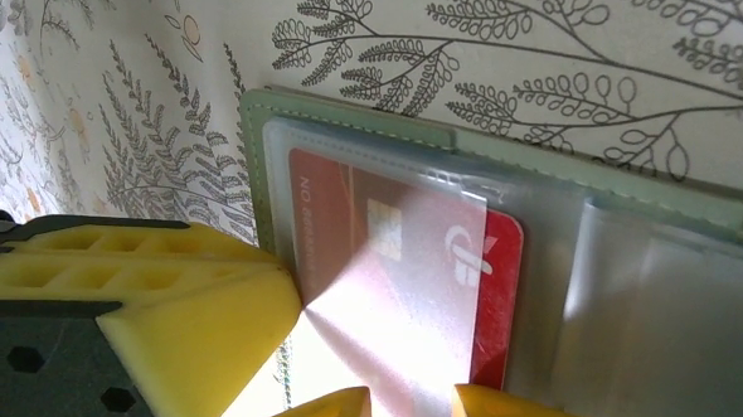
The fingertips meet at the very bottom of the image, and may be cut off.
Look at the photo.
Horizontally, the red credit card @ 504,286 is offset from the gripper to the right.
